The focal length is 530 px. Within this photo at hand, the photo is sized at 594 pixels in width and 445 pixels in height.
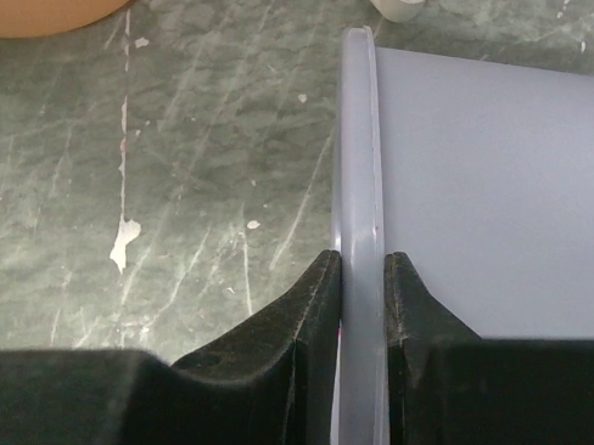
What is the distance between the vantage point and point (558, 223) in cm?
15.5

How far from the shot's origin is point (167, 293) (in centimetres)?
37.1

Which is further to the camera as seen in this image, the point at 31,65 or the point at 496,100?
the point at 31,65

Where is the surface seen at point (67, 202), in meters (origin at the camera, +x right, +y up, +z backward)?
(-0.145, 0.014, -0.367)

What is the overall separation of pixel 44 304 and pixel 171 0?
215mm

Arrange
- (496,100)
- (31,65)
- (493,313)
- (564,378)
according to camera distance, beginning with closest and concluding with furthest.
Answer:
(564,378) < (493,313) < (496,100) < (31,65)

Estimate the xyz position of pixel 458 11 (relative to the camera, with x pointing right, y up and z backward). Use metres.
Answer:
(0.121, 0.160, -0.378)

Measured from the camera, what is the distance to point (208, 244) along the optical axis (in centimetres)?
37.2

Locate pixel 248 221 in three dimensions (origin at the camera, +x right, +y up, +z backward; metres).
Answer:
(-0.031, 0.001, -0.373)

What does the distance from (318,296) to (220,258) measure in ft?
0.879

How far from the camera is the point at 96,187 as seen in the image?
0.368 meters

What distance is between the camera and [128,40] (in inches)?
14.47

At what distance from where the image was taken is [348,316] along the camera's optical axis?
134 millimetres

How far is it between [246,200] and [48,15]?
15.6cm

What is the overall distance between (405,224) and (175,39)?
27.6 cm

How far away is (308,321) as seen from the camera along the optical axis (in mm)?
96

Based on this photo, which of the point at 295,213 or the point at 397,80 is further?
the point at 295,213

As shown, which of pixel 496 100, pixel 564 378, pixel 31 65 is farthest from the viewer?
pixel 31 65

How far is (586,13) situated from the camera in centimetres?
38.3

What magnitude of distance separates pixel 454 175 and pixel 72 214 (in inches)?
11.15

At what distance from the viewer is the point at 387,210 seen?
0.494ft

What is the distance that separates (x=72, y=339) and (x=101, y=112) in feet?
0.486

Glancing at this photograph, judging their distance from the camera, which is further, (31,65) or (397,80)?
(31,65)
